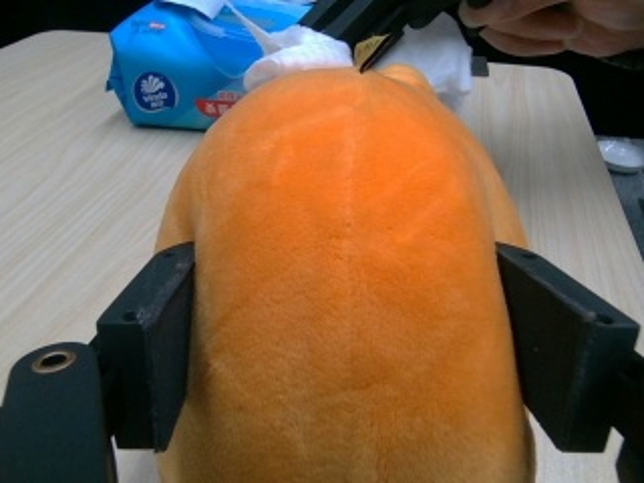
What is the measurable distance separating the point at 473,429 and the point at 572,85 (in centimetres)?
41.1

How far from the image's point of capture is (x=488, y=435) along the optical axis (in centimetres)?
6.9

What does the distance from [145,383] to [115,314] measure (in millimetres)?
11

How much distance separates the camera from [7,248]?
231 millimetres

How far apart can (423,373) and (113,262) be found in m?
0.200

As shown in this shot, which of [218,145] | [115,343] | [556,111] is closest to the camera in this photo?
[115,343]

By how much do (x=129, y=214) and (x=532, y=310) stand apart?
0.763 feet

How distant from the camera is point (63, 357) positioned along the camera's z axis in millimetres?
63

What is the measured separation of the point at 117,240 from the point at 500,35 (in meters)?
0.223

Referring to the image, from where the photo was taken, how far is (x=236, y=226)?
0.253ft

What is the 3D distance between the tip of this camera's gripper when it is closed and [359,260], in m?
0.043

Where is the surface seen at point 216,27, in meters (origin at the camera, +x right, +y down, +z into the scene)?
(-0.074, -0.149, 0.300)

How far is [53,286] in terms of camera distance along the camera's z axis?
0.211m

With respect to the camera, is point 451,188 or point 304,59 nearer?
point 451,188

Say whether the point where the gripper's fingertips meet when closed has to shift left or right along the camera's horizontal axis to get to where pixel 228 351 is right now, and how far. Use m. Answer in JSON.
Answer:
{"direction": "left", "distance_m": 0.020}

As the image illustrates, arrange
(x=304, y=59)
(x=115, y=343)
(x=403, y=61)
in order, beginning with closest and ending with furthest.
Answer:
(x=115, y=343), (x=304, y=59), (x=403, y=61)

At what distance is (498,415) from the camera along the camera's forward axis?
7.1 centimetres

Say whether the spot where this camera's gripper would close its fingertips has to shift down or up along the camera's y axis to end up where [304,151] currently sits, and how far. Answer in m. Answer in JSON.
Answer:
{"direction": "up", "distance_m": 0.024}

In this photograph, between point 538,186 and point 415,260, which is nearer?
point 415,260

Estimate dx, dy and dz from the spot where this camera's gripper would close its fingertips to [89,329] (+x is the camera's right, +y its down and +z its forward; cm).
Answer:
(-11.0, 3.2, 7.8)

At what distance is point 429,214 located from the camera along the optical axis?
0.076 meters

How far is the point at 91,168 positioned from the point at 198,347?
0.263 metres

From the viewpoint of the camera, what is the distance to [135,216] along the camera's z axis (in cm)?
25.2

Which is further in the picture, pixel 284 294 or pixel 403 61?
pixel 403 61

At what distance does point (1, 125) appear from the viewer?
33.7cm

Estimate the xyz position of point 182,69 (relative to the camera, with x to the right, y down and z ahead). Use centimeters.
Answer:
(-9.5, -11.6, 29.1)

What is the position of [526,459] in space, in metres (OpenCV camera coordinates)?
(0.034, 0.037, 0.074)
